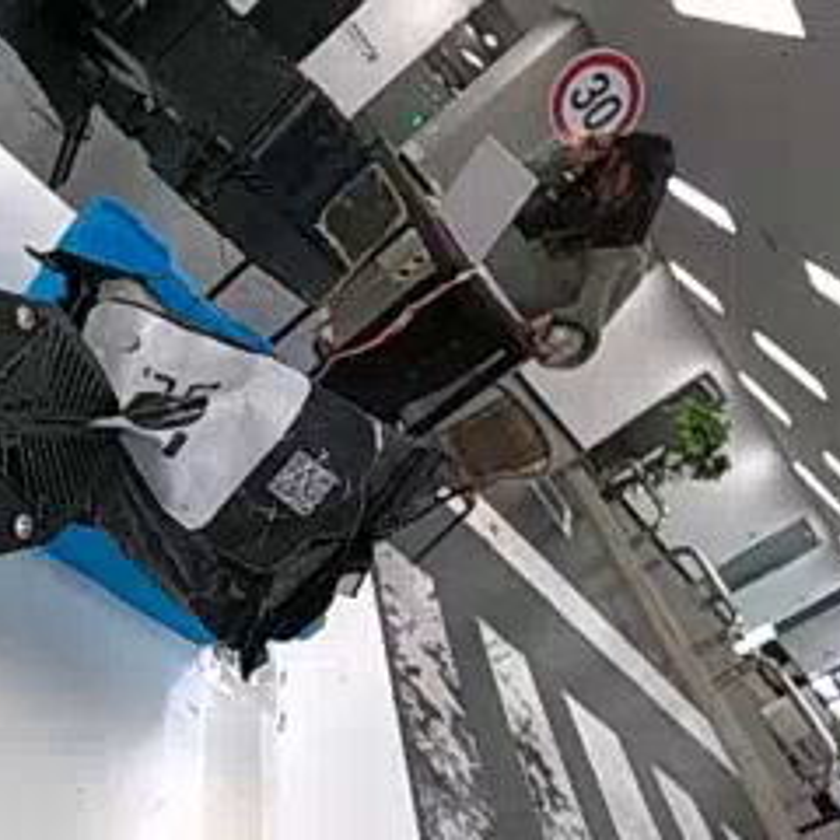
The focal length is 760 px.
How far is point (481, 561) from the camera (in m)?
3.80
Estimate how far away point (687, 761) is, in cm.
459.4
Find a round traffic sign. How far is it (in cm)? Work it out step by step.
Position in the image: (600, 96)
Edge pixels: (551, 98), (642, 98)
Size in the image = 642 - 551 = 91 px
Physical size ≈ 41.6 cm
Depth = focal length · physical size / size in the image = 760 · 41.6 / 91 = 347.4 cm
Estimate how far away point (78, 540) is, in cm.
41.0
